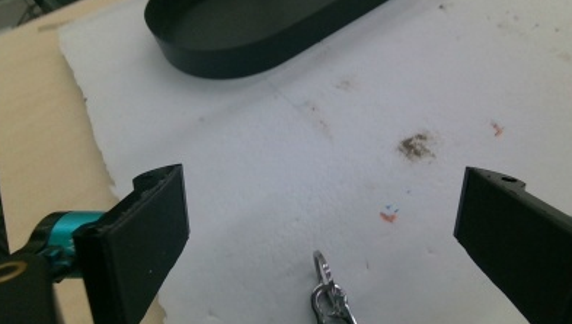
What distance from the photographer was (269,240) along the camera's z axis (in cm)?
18.6

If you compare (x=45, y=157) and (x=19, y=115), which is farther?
(x=19, y=115)

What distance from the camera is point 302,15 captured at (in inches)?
11.64

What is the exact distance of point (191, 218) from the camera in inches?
7.85

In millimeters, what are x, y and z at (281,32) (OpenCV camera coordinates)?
(-3, -99, 241)

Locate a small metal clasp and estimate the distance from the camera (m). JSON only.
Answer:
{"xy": [329, 298], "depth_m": 0.162}

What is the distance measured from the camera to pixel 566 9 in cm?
25.9

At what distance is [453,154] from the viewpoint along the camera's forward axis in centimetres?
20.0

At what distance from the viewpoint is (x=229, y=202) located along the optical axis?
20.2cm

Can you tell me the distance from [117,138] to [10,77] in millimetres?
192

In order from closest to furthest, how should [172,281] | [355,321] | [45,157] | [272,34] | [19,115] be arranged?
[355,321] → [172,281] → [272,34] → [45,157] → [19,115]

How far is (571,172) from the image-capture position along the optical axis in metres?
0.185

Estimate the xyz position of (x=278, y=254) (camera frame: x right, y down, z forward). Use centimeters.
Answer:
(-0.4, 5.3, 18.1)

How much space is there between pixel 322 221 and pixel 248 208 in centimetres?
4.7

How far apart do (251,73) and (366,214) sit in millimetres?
148

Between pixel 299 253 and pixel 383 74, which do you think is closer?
pixel 299 253

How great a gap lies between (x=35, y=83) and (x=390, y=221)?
1.176 ft

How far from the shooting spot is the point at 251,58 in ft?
0.819
